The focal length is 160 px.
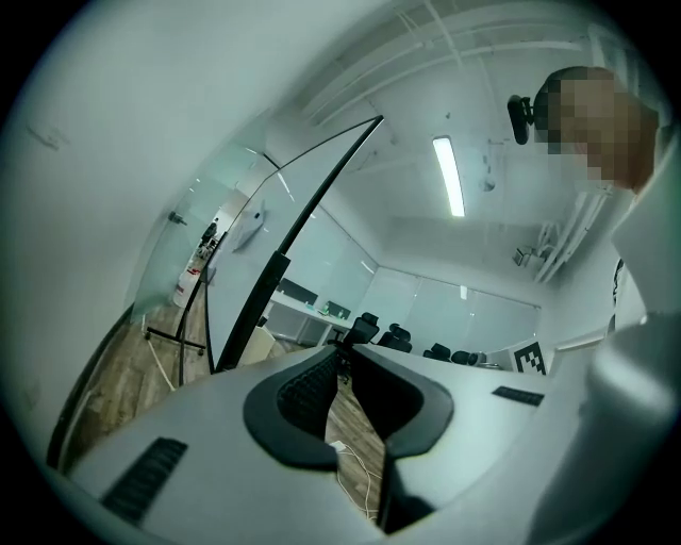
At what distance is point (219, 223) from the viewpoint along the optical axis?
2959 millimetres

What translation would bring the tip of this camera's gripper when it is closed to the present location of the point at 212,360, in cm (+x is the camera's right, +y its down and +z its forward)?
(-30.6, 15.6, 17.1)

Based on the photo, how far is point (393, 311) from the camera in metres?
3.06

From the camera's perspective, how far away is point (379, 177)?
2694mm

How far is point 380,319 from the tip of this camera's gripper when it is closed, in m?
3.27

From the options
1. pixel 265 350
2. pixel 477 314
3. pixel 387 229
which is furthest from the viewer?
pixel 387 229

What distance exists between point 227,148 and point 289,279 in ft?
6.11

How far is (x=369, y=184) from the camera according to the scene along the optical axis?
300.4 centimetres

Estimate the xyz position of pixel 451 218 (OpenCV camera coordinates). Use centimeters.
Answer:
(210.8, -98.0, 266.7)

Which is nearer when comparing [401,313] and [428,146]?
[428,146]

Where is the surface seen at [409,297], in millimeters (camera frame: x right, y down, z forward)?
(1325, 554, 3014)

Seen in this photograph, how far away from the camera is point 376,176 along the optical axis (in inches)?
106.92

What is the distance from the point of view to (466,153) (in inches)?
56.39

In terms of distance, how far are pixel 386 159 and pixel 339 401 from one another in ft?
11.66

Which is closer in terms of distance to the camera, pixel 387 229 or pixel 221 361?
pixel 221 361

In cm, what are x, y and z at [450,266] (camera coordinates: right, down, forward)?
(207.8, -5.6, 273.6)

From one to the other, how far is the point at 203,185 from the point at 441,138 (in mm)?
2260

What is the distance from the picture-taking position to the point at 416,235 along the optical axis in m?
3.40

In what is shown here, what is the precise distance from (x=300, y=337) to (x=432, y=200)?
3388mm

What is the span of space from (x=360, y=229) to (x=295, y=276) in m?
1.60

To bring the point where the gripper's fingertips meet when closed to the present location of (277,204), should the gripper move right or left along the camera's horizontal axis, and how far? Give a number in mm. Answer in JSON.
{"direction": "left", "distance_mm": 219}

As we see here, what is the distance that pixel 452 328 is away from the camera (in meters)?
2.33

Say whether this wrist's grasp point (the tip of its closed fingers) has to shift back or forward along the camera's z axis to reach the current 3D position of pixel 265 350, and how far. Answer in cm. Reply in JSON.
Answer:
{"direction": "forward", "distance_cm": 23.2}

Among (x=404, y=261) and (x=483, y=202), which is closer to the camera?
(x=483, y=202)

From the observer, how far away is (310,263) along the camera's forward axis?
2607 mm

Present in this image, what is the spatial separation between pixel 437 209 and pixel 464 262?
3.689 feet

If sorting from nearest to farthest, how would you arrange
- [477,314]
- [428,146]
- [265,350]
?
[265,350] < [428,146] < [477,314]
